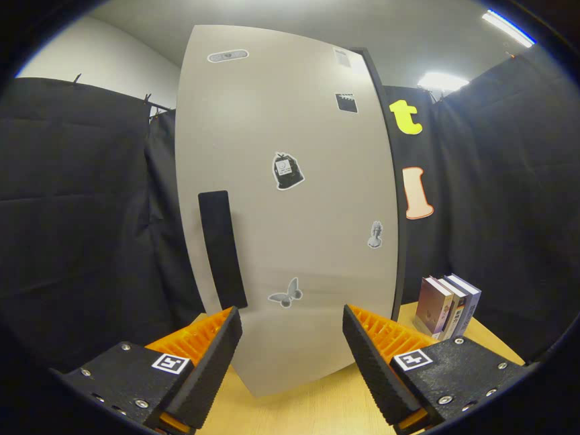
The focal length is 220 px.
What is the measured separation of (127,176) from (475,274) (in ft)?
5.96

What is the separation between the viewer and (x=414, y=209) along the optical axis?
0.97 metres

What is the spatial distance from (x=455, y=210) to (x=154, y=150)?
1.65 m

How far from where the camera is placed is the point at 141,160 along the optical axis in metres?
0.96

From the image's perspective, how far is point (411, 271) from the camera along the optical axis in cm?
97.5

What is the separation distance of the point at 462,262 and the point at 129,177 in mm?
1760

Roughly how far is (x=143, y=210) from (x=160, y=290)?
47.4cm

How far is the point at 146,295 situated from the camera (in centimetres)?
85.0

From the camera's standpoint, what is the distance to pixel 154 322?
829mm

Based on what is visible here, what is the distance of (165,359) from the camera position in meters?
0.06

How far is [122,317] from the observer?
0.70 metres

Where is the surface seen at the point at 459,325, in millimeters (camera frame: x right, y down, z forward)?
(460, 341, 391)

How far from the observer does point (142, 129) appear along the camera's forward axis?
0.95 m

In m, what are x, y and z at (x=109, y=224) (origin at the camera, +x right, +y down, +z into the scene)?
(-0.825, 0.037, 0.757)

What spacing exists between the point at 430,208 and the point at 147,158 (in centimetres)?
153.5

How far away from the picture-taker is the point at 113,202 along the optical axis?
2.574ft

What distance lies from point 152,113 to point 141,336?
1467 millimetres

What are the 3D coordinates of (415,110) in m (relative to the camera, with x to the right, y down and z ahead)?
(0.704, -0.692, 0.950)
